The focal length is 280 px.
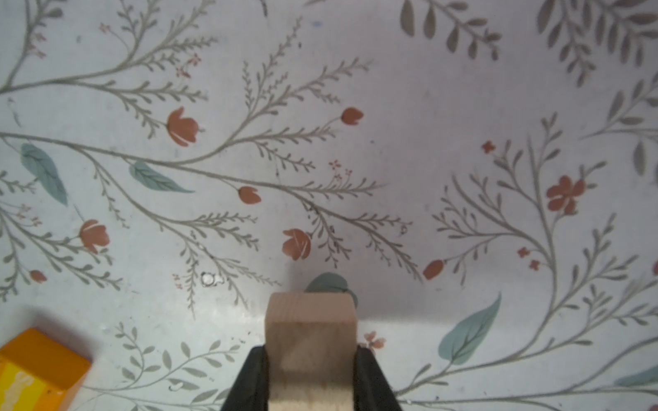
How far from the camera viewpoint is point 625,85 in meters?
0.10

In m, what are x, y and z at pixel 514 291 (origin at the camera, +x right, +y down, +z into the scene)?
(0.071, 0.031, 0.111)

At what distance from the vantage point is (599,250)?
0.357 ft

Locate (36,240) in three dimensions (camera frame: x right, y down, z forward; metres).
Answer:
(-0.114, 0.013, 0.100)

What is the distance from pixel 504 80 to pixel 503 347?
96 mm

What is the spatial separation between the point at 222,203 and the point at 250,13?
6.0 cm

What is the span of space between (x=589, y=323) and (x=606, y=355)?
0.02 m

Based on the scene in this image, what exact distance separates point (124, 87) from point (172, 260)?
0.197ft

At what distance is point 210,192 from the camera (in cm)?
9.9

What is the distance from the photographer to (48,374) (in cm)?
10.0

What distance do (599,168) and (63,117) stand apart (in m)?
0.19

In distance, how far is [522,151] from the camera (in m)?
0.10

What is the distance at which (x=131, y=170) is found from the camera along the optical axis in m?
0.10

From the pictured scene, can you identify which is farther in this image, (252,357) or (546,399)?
(546,399)

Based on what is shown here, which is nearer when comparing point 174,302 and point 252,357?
point 252,357

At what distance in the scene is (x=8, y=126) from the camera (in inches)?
3.59

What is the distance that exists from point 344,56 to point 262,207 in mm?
55

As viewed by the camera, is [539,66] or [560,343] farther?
[560,343]

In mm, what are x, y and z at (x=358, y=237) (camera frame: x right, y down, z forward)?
(11, 11, 105)

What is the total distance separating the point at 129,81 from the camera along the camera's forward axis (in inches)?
3.54

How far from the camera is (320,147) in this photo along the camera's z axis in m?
0.10
